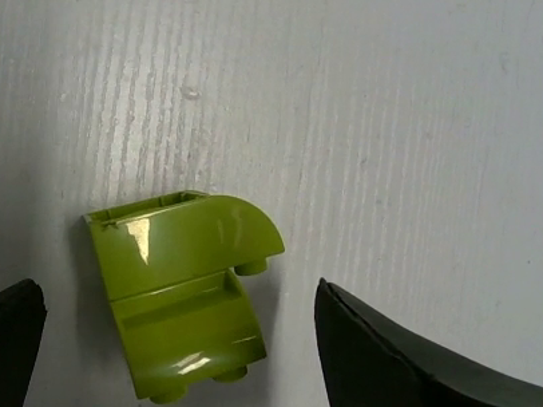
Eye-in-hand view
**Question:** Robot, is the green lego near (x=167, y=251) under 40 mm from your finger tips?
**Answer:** yes

